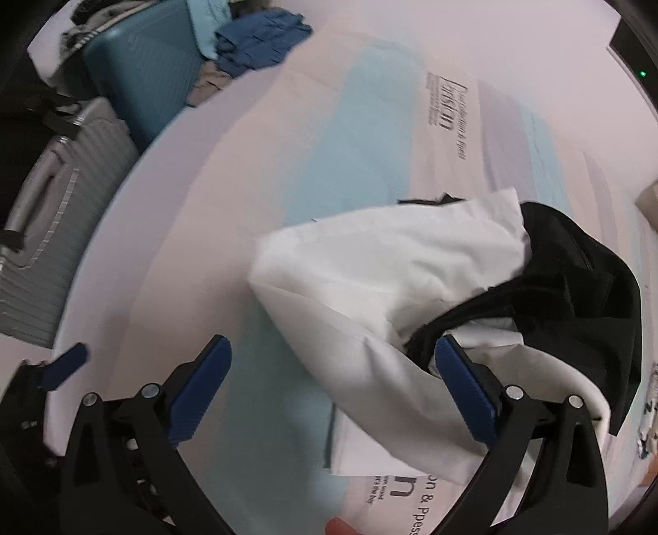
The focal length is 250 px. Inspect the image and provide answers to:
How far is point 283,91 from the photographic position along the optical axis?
388 mm

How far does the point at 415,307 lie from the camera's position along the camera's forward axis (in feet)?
0.775

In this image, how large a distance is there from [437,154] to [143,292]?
1.576ft

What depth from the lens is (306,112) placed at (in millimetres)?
371

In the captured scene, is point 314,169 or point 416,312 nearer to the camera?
point 416,312

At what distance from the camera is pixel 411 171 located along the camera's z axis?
13.72 inches

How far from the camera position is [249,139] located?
0.343 meters

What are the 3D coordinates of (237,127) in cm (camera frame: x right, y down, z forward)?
(-16.2, -23.4, 35.2)

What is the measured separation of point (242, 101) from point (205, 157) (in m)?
0.154

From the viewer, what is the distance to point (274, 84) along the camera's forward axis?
395 millimetres

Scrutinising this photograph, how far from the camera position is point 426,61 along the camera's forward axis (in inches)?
17.25

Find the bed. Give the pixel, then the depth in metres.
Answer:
(230, 205), 0.302 metres

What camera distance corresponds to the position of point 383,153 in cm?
35.3

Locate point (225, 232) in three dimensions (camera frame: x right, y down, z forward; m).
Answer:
(-0.134, -0.044, 0.289)

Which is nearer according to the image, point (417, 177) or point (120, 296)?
point (120, 296)

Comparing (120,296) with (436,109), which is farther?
(436,109)

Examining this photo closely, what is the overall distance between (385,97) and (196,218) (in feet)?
1.275

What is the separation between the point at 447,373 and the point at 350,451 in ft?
0.569
